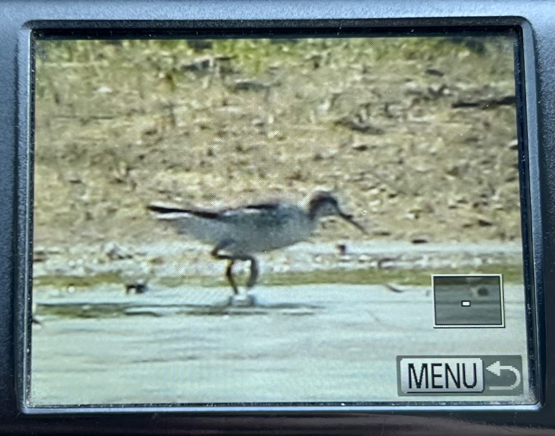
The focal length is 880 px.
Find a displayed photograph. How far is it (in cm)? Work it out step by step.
Location: (275, 223)
Edge pixels: (35, 223), (521, 223)
Apparent size = 521 - 35 = 486 px
Actual size ≈ 6.0 cm
Distance from the camera = focal length · actual size / apparent size = 880 · 6.0 / 486 = 10.9 cm
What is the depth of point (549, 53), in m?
0.11
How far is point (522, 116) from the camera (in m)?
0.11
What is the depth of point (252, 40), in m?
0.11
